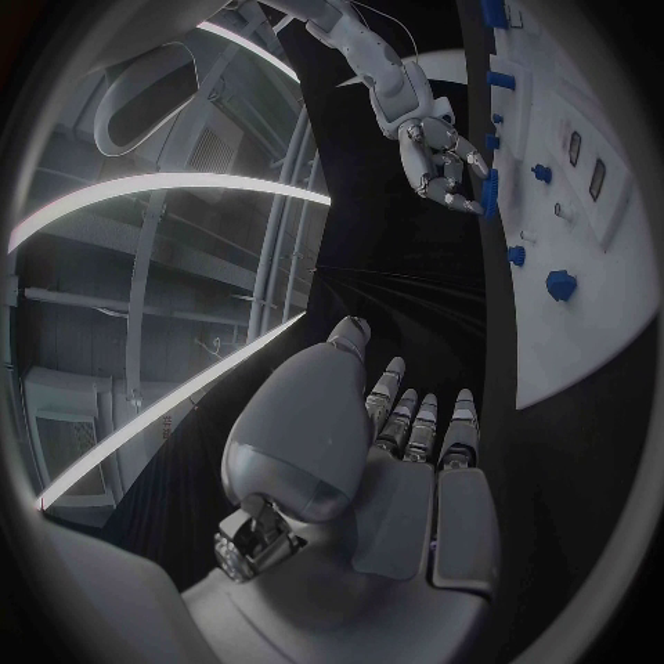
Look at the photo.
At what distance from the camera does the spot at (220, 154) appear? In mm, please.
It's roughly 1698 mm from the lens.
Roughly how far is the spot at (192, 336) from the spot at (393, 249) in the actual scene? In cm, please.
About 236.3 cm.
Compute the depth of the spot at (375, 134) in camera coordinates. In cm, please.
The camera is 105.7 cm from the spot at (375, 134).
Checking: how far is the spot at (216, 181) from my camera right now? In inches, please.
Roughly 46.9 in from the viewpoint.
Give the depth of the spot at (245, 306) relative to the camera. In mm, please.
Looks like 2370 mm.
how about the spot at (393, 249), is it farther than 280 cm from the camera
no
